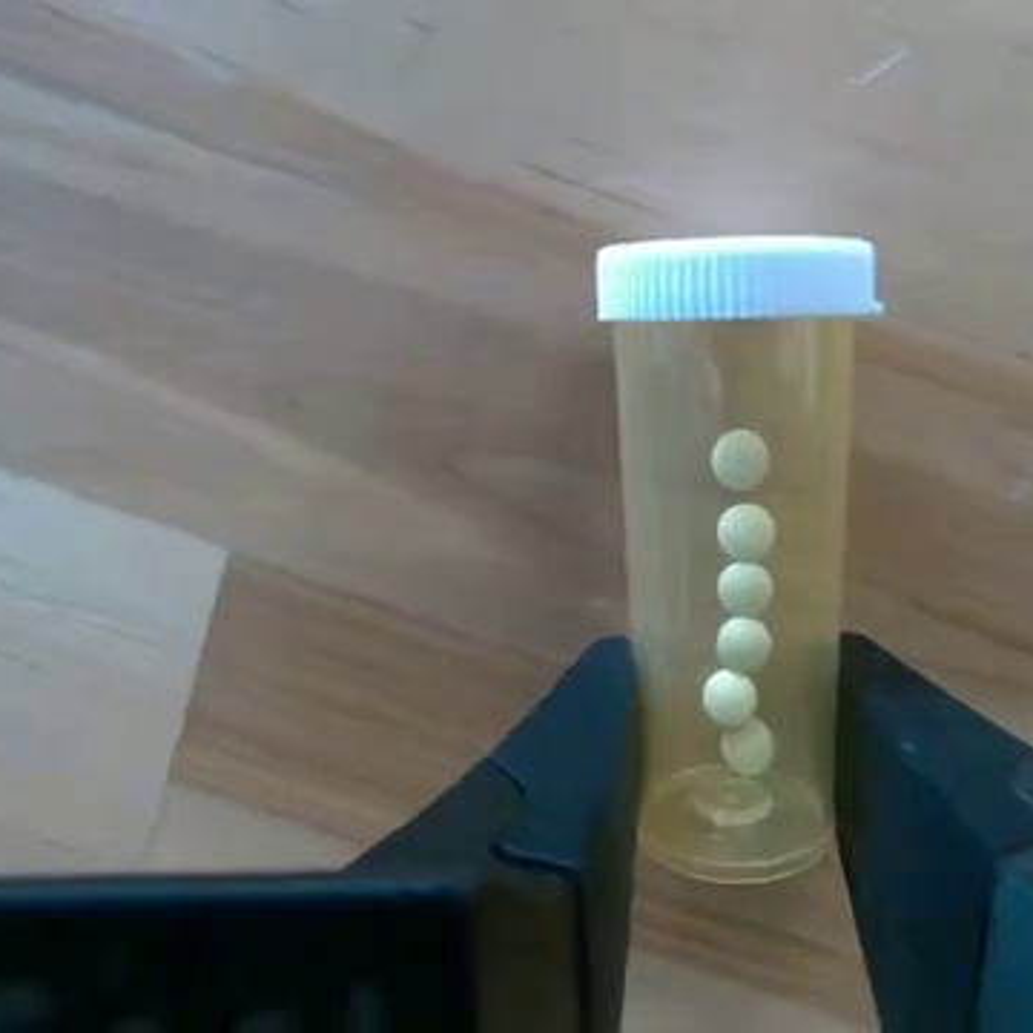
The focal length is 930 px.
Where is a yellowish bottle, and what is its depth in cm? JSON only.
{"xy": [730, 311], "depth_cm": 8.2}
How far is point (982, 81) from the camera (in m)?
0.098
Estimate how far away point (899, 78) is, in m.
0.098
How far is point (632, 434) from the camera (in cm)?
9.1
